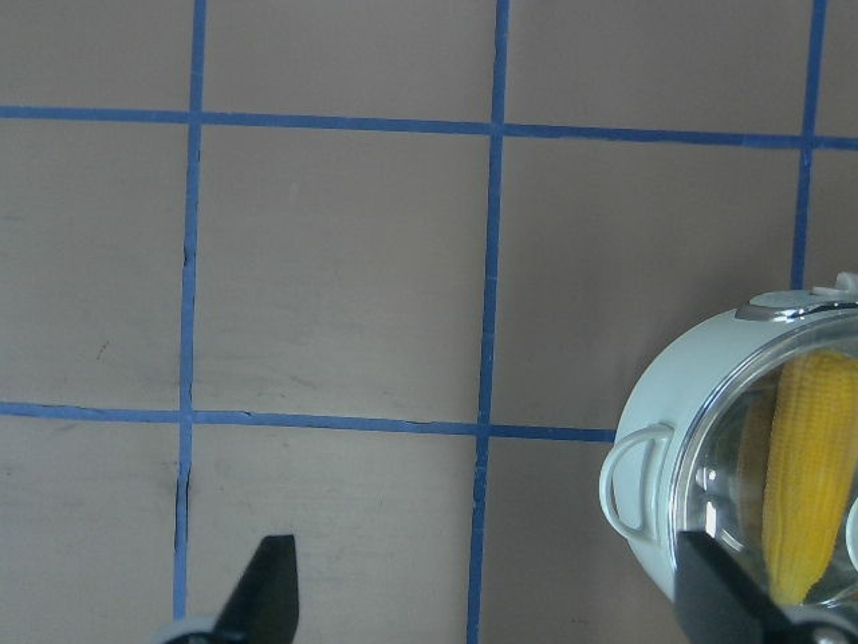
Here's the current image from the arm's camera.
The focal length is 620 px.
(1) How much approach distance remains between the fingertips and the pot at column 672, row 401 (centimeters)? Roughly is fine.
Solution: Around 24 centimeters to go.
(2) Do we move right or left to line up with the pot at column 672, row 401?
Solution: Right, judging by the image.
